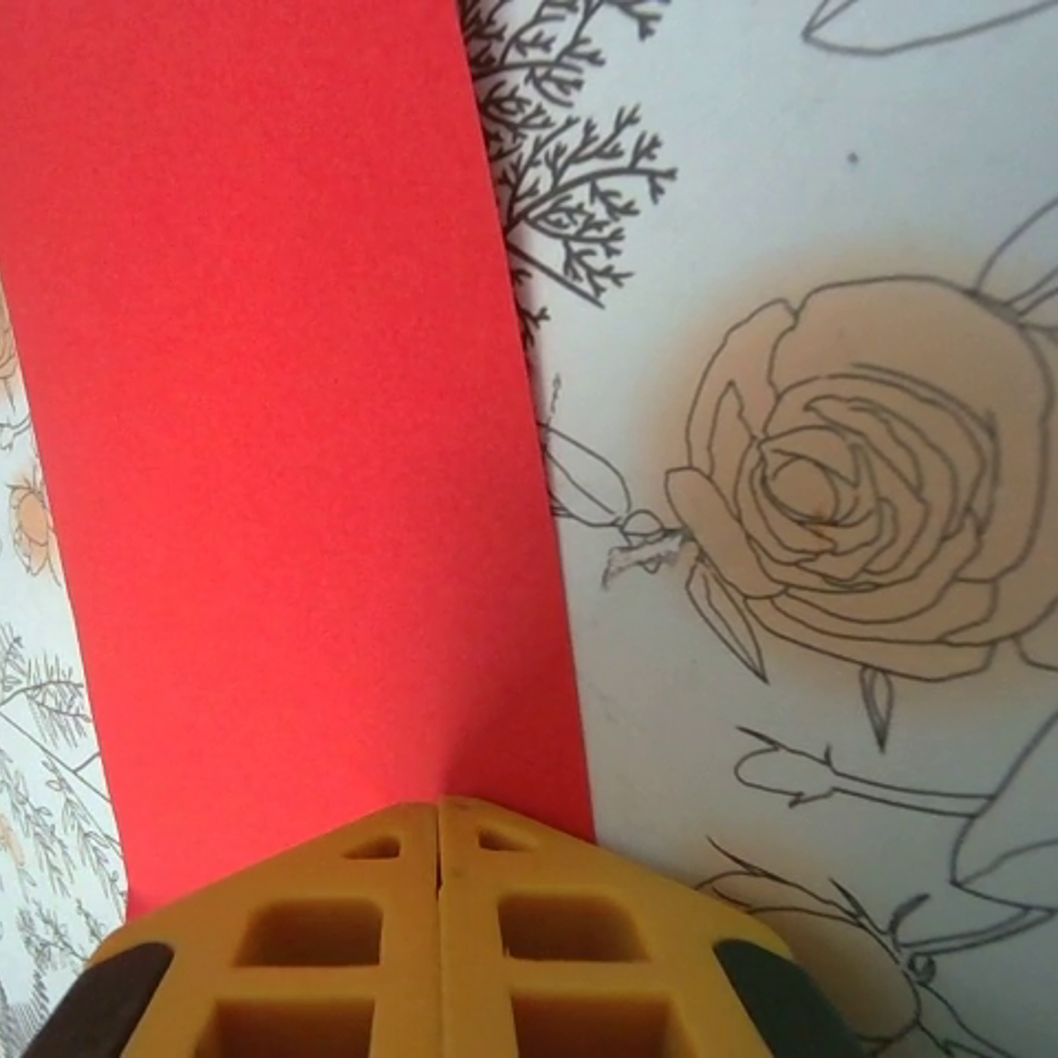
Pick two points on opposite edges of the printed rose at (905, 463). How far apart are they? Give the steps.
Real size ≈ 2.5 cm
Opposite edges: (882, 671), (927, 281)
Size in pixels = √((927 - 882)² + (671 - 281)²) = 393 px
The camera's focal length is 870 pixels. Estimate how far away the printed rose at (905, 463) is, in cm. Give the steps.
Distance from the camera = focal length × real size / size in pixels = 870 × 2.5 / 393 = 5.5 cm
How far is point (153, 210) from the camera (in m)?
0.104
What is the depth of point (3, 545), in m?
0.171
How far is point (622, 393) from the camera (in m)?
0.068
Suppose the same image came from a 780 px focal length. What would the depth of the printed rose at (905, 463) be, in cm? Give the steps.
Distance from the camera = focal length × real size / size in pixels = 780 × 2.5 / 393 = 5.0 cm
